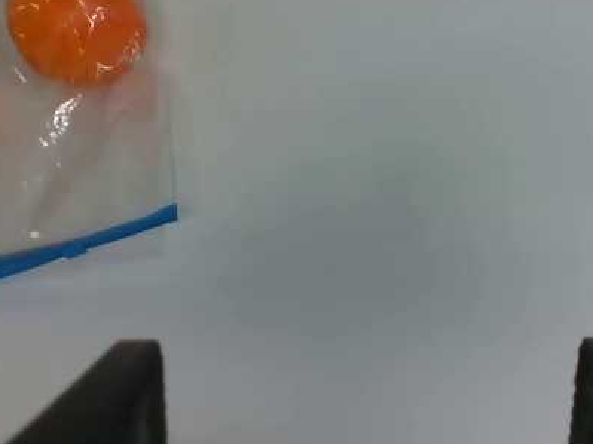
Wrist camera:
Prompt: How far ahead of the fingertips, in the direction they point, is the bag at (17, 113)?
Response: 39.0 cm

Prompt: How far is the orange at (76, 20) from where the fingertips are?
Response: 39.9 cm

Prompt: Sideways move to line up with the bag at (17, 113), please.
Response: left: 18.4 cm

